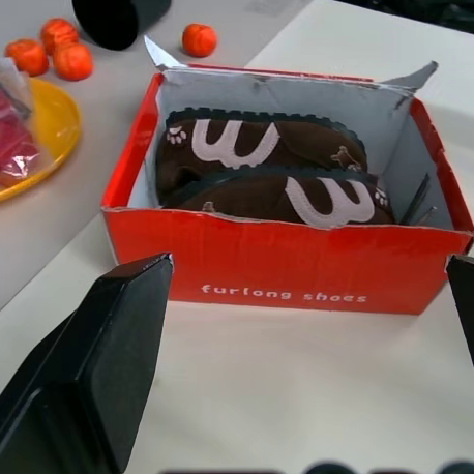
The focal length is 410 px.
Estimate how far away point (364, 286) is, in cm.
25.6
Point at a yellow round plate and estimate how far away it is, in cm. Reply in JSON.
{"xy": [57, 120], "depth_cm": 37.6}
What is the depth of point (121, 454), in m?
0.069
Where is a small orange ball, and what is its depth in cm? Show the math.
Pixel: (200, 37)
Opposite edges: (182, 40), (216, 40)
Span in pixels = 216 - 182 = 34 px
Physical span ≈ 4.1 cm
Depth = focal length * physical span / span in pixels = 410 * 4.1 / 34 = 49.4 cm
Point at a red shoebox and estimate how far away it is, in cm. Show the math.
Pixel: (377, 268)
Opposite edges: (107, 190), (458, 188)
Span in pixels = sqrt((458 - 107)^2 + (190 - 188)^2) = 351 px
Physical span ≈ 20.7 cm
Depth = focal length * physical span / span in pixels = 410 * 20.7 / 351 = 24.2 cm
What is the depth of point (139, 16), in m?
0.467
